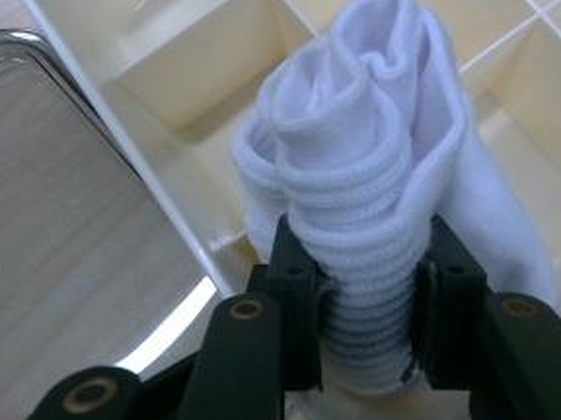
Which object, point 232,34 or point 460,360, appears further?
point 232,34

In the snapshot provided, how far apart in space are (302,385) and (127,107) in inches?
3.49

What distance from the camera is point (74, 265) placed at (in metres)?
0.18

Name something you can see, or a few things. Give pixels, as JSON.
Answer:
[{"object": "rolled white sock", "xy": [369, 174]}]

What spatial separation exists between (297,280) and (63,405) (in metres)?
0.04

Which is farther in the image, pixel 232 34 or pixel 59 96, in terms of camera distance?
pixel 59 96

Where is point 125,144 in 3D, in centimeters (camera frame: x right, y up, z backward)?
(-3.4, 1.5, -9.8)

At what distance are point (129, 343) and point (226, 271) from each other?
100mm

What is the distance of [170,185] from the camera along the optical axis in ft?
0.34

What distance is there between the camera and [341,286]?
8.3 centimetres

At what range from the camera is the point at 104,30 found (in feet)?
0.59

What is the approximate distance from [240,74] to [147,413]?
5.29 inches

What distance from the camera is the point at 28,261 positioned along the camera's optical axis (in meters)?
0.18

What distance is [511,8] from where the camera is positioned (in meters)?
0.12

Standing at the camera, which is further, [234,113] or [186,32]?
[234,113]

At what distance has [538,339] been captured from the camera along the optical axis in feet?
0.19

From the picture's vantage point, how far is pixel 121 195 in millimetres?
181

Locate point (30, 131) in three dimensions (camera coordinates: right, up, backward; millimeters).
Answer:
(-106, 34, -191)
